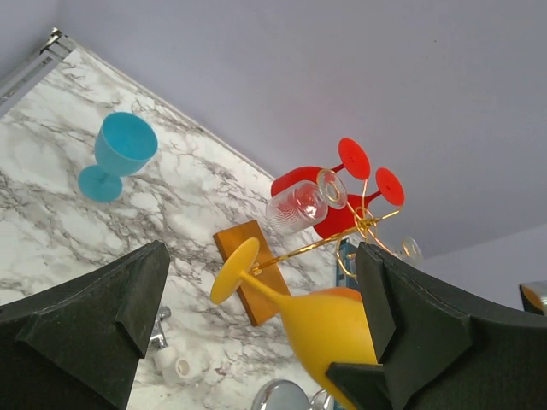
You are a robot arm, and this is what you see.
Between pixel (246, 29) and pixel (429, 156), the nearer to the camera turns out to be pixel (246, 29).
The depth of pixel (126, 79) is 742mm.
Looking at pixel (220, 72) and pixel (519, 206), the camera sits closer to pixel (220, 72).
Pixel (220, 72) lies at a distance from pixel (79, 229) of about 421mm.
